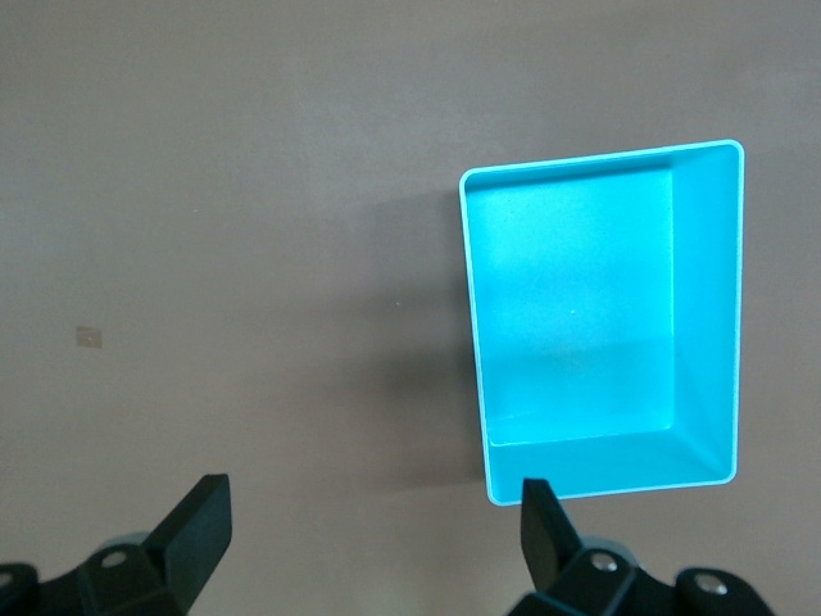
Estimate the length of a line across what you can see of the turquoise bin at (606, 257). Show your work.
True span ≈ 25.1 cm
Opposite edges: (474, 335), (740, 310)
Span in the image = √((740 - 474)² + (335 - 310)²) = 267 px
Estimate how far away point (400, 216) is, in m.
0.53
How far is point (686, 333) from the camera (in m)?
0.52
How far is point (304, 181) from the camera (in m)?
0.52
